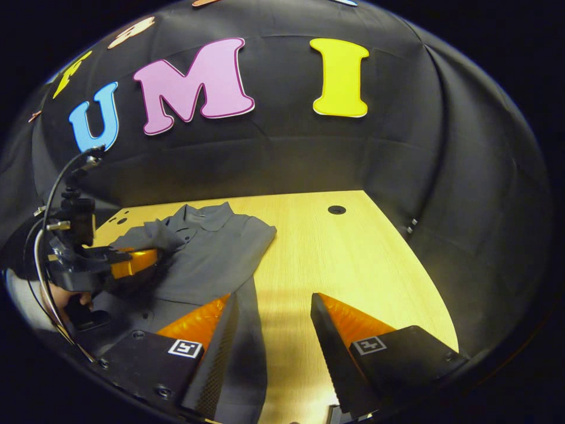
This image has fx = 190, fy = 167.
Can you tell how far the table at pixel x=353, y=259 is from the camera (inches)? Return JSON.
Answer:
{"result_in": 14.4}
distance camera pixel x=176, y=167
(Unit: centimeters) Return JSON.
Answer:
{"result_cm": 54.7}
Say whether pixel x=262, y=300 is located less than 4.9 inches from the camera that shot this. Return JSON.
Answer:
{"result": false}
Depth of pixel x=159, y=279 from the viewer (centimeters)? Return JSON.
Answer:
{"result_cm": 31.2}
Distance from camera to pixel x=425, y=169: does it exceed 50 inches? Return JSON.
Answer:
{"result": false}
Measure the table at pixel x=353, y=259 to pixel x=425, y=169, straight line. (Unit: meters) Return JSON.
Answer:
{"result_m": 0.486}
